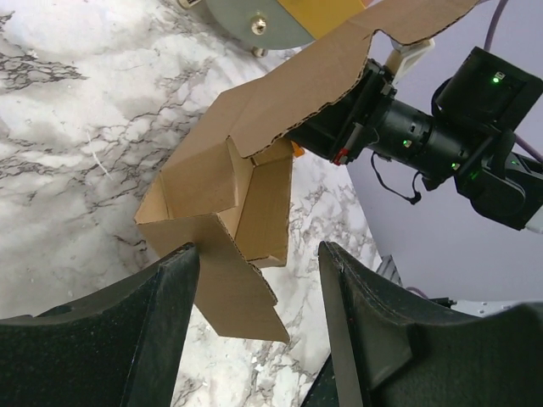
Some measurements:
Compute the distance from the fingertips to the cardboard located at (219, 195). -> 4.8 cm
